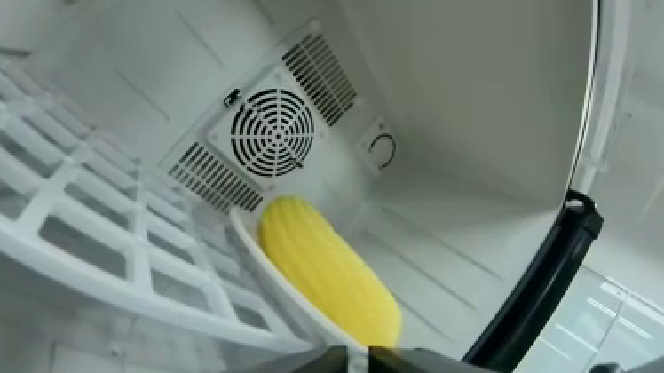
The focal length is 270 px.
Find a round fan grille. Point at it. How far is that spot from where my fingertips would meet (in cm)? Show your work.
Where the fingertips would meet: at (379, 339), depth ≈ 11.0 cm
Round fan grille: at (274, 126), depth ≈ 22.2 cm
Ahead = object depth - fingertip depth = 22.2 - 11.0 = 11.2 cm
Right of the fingertips ≈ -8.3 cm
Down from the fingertips ≈ -13.2 cm
Total distance = sqrt(ahead^2 + right^2 + down^2) = sqrt(11.2^2 + (-8.3)^2 + (-13.2)^2) = 19.2 cm
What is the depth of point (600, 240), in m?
2.187
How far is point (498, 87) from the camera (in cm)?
18.8
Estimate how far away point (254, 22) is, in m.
0.174
